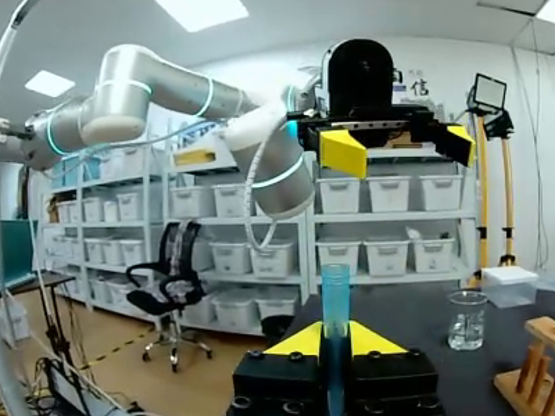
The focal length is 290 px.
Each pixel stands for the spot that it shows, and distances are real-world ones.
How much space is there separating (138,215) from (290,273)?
147.7 centimetres

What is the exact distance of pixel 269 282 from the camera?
200.4 cm

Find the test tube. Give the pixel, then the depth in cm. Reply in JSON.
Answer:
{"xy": [335, 312], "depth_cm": 10.3}

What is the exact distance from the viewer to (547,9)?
1153mm

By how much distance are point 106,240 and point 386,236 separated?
8.625ft

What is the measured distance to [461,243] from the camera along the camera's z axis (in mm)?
1975

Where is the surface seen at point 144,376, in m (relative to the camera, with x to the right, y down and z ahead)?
(-0.907, 1.035, 1.512)

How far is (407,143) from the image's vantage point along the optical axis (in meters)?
1.895

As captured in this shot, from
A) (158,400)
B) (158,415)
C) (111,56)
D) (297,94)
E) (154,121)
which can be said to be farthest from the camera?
(154,121)

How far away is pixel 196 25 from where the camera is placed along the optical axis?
214.4 cm

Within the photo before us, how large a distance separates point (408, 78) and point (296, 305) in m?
2.121

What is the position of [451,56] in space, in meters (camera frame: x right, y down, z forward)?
(1.526, -1.452, 2.093)

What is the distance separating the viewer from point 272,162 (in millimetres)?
420

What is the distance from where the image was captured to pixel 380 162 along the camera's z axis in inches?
85.59

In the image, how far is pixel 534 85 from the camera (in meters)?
1.810

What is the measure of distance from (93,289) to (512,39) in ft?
16.544

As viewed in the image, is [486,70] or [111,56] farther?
[486,70]

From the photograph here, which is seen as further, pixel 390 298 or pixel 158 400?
pixel 158 400
